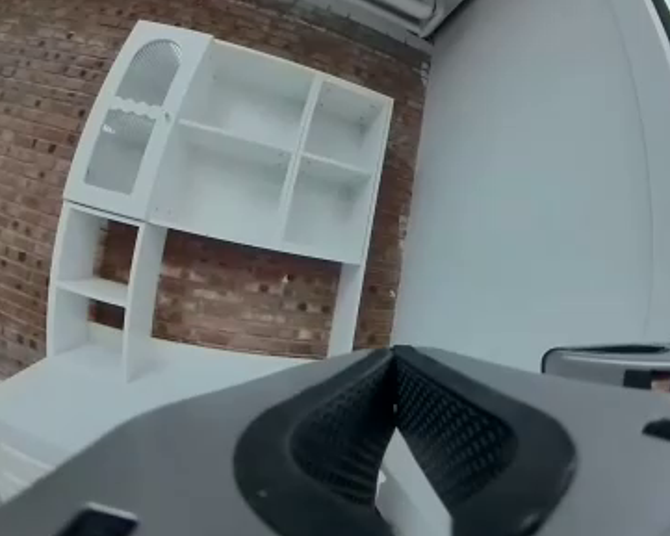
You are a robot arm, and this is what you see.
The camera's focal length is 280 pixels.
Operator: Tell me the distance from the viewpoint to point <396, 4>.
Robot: 90.5 cm.
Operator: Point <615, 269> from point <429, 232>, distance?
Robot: 74.8 cm.
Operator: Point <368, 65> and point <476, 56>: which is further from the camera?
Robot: Point <368, 65>.
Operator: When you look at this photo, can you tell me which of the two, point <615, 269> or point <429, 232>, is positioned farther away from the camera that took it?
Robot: Point <429, 232>.
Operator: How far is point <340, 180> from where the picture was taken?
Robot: 105.6 cm.
